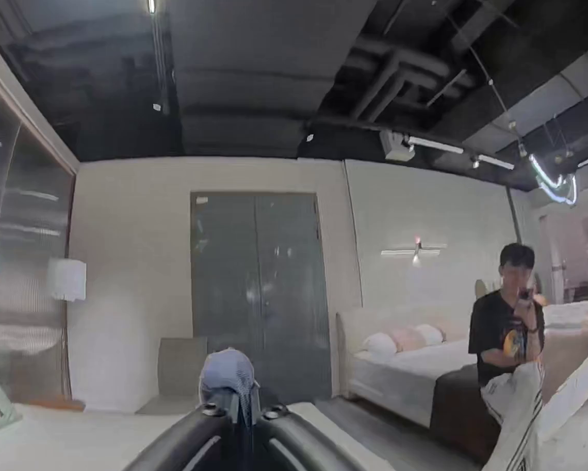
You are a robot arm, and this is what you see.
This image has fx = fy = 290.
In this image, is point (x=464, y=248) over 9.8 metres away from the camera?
No
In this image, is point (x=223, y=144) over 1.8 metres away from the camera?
Yes
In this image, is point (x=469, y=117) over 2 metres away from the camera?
Yes
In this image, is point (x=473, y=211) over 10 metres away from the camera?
No
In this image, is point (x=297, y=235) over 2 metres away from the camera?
Yes
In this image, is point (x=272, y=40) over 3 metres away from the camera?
No
